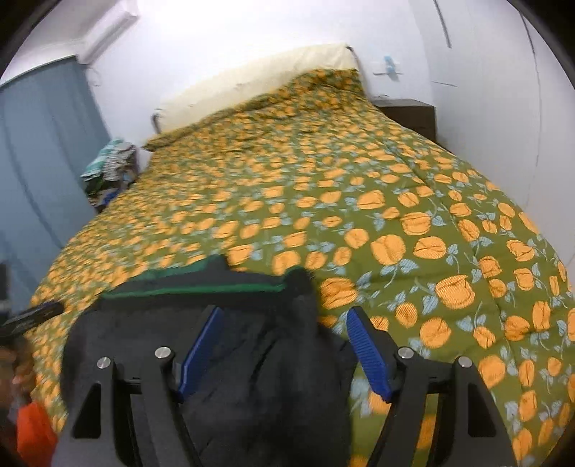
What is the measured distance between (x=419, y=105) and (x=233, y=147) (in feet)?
3.818

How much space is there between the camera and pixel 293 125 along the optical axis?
99.2 cm

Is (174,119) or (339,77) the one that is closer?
(339,77)

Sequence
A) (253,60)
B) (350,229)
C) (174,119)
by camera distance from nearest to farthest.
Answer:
(350,229)
(253,60)
(174,119)

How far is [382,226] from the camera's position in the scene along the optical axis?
28.9cm

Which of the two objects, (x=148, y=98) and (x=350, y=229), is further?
(x=148, y=98)

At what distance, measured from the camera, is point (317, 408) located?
5.59 inches

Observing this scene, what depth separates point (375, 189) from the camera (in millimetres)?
354

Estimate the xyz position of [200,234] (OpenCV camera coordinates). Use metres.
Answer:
(-0.175, -0.029, 0.444)

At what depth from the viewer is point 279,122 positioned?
42.84 inches

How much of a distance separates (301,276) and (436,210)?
0.227m

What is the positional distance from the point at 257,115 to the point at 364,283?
126.6 centimetres

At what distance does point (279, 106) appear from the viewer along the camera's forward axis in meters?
1.129

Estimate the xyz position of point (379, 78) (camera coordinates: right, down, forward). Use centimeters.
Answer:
(70.5, -125.3, 115.4)

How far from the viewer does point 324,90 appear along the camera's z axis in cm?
106.0

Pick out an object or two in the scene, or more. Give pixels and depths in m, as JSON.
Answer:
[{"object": "bedspread", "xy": [395, 201], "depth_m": 0.314}, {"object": "cream headboard", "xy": [252, 83], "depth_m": 1.173}, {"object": "dark nightstand", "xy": [413, 111], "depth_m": 0.999}]

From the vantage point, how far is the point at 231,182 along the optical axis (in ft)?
2.084

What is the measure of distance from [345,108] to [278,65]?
1.919 feet
